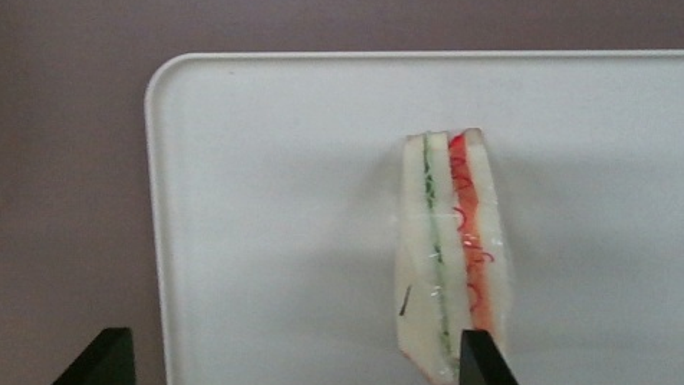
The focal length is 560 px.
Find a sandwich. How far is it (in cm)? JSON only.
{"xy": [450, 253], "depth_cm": 29.4}
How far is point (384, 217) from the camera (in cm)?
35.7
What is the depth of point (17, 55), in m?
0.349
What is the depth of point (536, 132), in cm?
34.2
